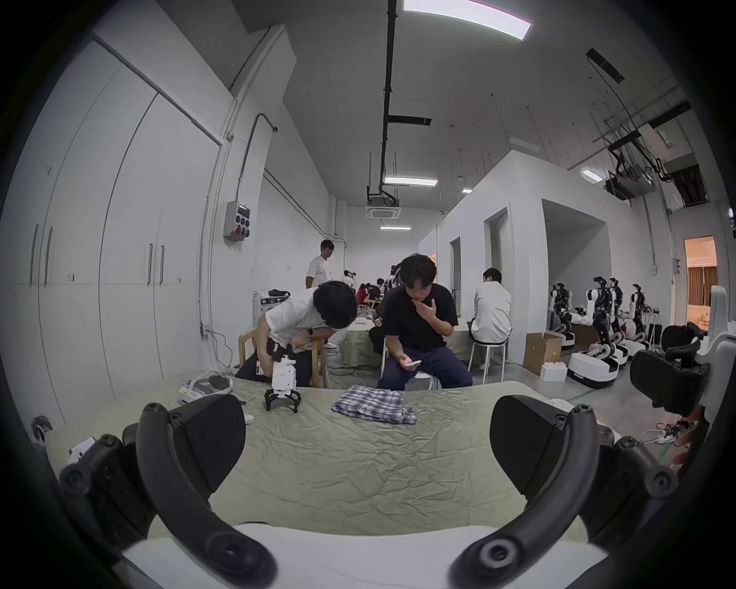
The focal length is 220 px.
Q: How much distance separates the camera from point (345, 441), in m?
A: Seen from the camera, point (345, 441) lies at a depth of 0.627m.
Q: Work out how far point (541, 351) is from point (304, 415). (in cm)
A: In the real scene, point (541, 351) and point (304, 415) are separated by 263.2cm, point to point.
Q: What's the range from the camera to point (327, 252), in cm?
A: The distance between the lens and point (327, 252) is 327.2cm.
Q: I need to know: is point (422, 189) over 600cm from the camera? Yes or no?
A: yes
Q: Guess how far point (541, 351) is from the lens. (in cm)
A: Point (541, 351) appears at a camera distance of 201.0cm.
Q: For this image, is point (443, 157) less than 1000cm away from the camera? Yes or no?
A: yes
